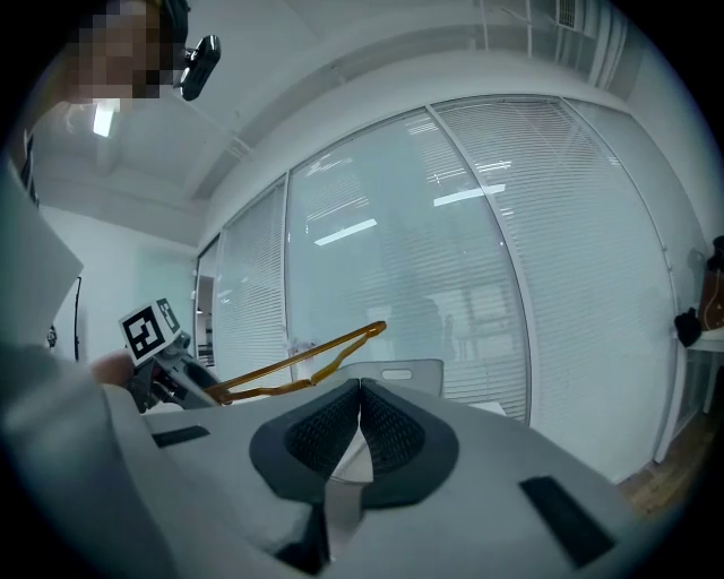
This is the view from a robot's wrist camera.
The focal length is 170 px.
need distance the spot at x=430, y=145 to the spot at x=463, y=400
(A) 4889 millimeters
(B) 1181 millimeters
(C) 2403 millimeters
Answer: B
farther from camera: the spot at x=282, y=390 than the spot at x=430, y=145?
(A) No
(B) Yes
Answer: A
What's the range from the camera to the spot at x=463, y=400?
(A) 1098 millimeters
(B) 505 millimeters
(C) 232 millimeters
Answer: B
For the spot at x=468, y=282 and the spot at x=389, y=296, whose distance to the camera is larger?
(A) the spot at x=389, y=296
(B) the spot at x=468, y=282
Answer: A
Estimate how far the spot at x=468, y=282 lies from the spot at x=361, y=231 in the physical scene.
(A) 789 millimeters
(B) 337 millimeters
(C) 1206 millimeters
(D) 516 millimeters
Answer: D
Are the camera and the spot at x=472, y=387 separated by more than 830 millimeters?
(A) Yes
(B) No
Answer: B
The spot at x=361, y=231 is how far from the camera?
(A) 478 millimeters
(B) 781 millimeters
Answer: B
